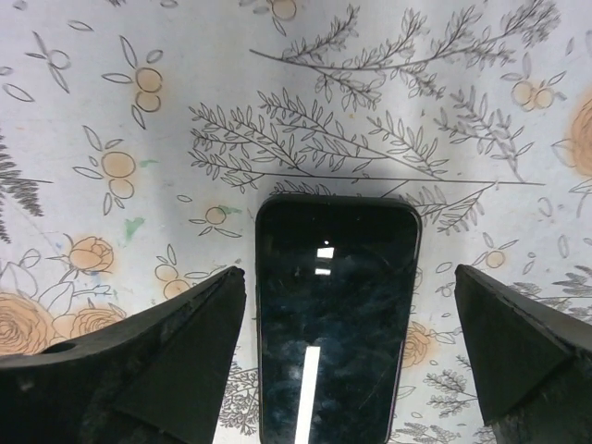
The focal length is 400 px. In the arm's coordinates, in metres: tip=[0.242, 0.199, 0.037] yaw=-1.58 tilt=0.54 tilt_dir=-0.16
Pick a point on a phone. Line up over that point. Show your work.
Phone: at (338, 242)
Spot straight below the gripper: (344, 247)
Offset right in the image ≈ -0.002 m
Offset up in the image ≈ 0.003 m
Image right, in the arm's axes = (cos(yaw), sin(yaw)) = (cos(-1.58), sin(-1.58)) = (-0.009, -1.000)
Image up, in the arm's axes = (-sin(yaw), cos(yaw)) = (1.000, -0.009)
Move = offset right · image right + offset up · image up = -0.002 · (-0.009, -1.000) + 0.003 · (1.000, -0.009) = (0.003, 0.002) m
New position = tip + move = (0.242, 0.199) + (0.003, 0.002) = (0.245, 0.201) m
Distance to move = √(0.003² + 0.002²) = 0.004 m
Lined up before moving (within 0.02 m)? 0.004 < 0.02, so yes
